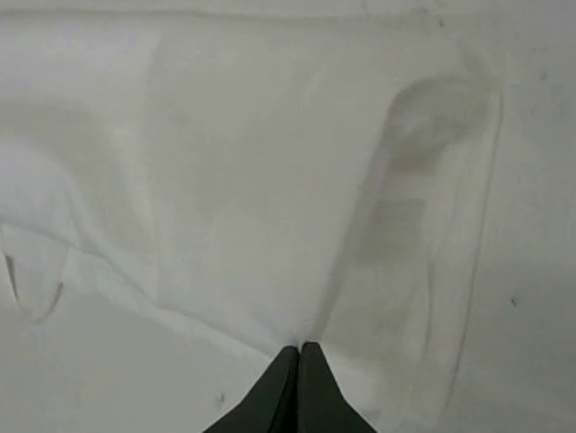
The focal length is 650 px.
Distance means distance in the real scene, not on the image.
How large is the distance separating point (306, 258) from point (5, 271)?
210 mm

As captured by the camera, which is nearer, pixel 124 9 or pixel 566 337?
pixel 566 337

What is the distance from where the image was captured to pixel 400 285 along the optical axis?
207mm

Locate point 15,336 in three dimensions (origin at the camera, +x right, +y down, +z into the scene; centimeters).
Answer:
(-14.6, 6.5, 35.1)

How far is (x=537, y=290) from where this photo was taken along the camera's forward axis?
18.2cm

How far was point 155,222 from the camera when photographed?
0.26 meters

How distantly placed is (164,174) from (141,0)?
82mm

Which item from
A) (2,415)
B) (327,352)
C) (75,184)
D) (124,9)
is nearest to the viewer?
(327,352)

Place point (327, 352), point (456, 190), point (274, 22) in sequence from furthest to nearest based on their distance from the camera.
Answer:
point (274, 22)
point (327, 352)
point (456, 190)

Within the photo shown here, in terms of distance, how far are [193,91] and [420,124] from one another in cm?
9.7

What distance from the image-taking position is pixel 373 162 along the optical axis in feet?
0.69

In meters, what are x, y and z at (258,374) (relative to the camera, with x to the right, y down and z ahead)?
(-0.011, 0.060, 0.245)

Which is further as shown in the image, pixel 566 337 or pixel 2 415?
pixel 2 415

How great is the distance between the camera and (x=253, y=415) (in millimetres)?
100

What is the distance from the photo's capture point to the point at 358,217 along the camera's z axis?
0.21 m

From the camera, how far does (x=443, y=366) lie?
0.20 meters

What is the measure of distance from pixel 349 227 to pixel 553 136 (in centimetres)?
6.9

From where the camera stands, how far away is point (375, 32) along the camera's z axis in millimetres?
215

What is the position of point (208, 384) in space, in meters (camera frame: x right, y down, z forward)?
(-0.032, 0.068, 0.262)

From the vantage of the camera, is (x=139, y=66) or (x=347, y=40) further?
(x=139, y=66)

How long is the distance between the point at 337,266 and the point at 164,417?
0.386 feet

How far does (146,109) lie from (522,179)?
154 mm

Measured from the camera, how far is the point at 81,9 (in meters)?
0.31
